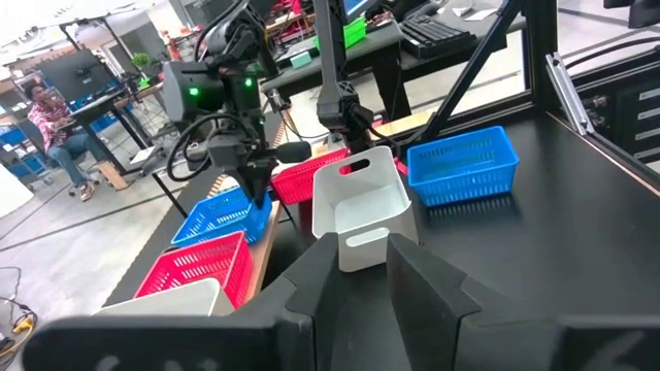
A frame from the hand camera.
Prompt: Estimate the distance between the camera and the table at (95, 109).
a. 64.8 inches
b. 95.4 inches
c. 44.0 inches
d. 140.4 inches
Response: d

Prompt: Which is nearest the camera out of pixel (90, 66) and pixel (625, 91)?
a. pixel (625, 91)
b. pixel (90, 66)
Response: a

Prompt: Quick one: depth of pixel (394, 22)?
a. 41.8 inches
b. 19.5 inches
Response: a

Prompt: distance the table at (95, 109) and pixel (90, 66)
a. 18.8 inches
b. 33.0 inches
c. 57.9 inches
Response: a

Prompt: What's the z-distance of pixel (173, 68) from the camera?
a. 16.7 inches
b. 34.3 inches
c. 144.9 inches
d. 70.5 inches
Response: a

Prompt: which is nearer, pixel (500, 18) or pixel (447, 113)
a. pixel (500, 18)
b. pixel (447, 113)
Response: a

